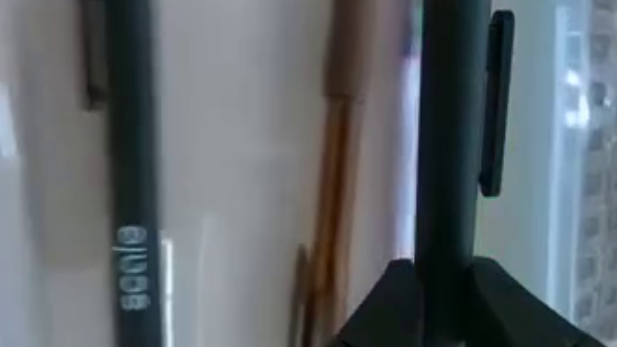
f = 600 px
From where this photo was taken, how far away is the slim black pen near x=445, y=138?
roughly 9.7 cm
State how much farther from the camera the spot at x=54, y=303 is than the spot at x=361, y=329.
roughly 5.9 cm
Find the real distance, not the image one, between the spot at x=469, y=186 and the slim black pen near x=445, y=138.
roughly 0.9 cm
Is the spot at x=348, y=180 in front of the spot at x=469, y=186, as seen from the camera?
no
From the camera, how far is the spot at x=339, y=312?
roughly 16.0 cm
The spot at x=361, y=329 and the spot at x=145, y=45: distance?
roughly 7.7 cm
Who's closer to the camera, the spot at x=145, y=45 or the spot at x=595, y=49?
the spot at x=145, y=45
